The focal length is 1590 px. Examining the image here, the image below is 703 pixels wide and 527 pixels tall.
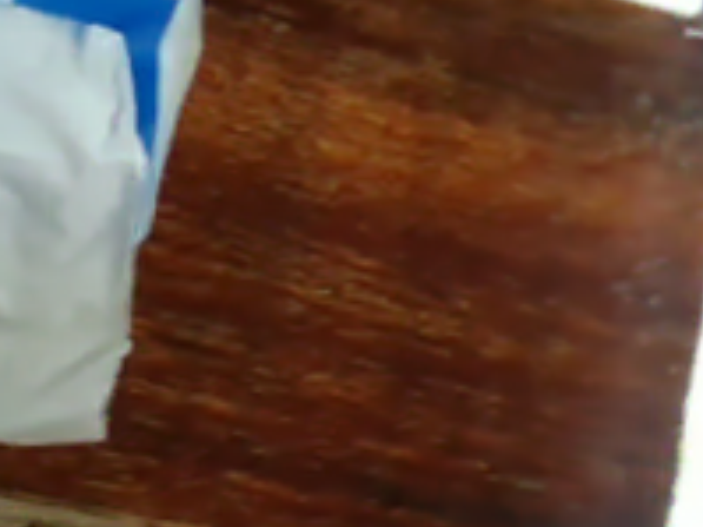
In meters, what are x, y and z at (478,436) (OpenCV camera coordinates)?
(0.035, 0.049, 0.466)

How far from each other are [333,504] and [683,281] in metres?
0.125

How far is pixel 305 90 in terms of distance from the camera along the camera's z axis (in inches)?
17.65

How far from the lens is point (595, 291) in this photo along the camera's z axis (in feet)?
1.579

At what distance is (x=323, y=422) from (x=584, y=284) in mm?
89

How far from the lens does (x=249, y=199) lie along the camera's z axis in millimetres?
441

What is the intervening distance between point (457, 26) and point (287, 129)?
0.059m

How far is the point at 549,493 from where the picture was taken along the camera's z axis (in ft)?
1.554

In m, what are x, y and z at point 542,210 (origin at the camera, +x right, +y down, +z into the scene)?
(0.054, -0.015, 0.476)

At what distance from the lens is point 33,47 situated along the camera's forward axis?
1.198 feet

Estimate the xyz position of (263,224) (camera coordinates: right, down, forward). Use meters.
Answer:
(-0.024, -0.011, 0.442)

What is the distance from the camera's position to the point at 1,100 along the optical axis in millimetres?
361

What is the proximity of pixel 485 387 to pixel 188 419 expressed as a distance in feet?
0.289

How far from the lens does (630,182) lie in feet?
1.597

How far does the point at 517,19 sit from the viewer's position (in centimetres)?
47.5

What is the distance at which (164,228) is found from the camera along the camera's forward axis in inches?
16.96

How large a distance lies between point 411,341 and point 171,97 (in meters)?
0.110

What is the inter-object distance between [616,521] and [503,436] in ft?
0.140
